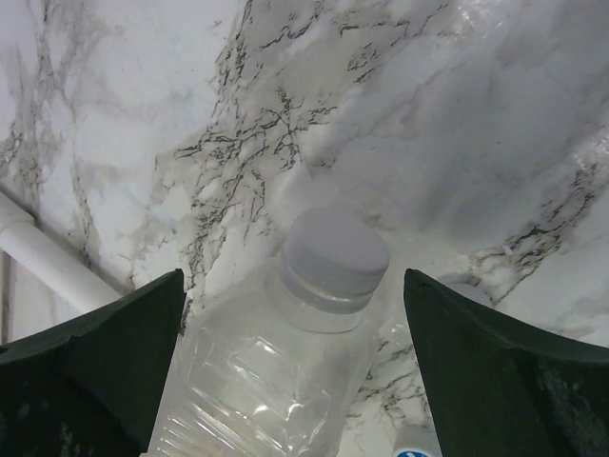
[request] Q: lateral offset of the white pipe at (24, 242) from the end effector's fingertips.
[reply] Left: 19.5cm
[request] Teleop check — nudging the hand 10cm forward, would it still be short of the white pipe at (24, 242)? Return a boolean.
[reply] False
